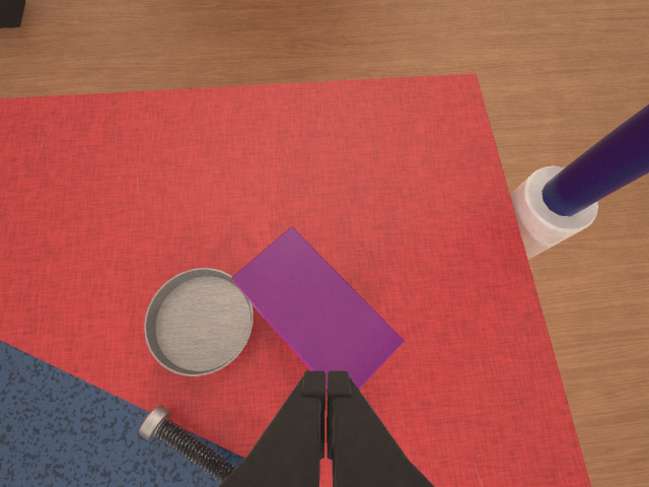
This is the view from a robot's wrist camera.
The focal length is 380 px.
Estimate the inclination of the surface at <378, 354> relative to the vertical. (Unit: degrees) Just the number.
90
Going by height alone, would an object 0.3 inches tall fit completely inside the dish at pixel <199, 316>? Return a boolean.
true
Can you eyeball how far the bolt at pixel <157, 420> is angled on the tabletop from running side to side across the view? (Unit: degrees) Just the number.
31
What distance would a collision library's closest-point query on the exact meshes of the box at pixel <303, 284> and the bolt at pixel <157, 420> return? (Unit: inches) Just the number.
4.1
